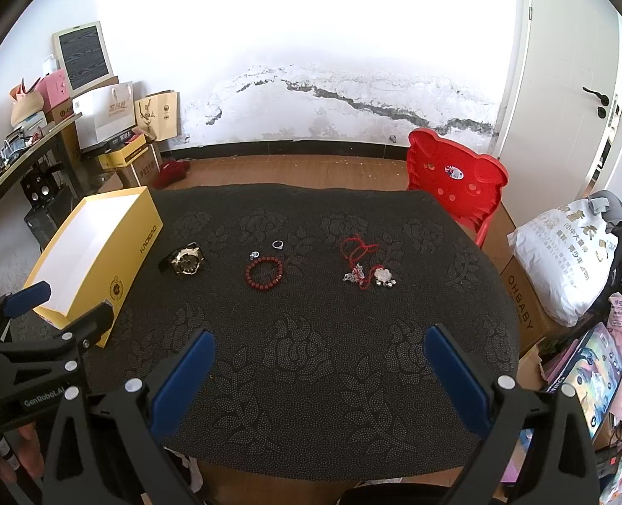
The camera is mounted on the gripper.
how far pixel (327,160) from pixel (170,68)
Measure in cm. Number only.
132.3
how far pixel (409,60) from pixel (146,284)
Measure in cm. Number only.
170.3
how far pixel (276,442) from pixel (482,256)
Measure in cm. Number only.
49.9
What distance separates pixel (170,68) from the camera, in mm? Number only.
1223
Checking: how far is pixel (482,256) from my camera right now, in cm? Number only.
44.9
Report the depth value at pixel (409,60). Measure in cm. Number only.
116.3
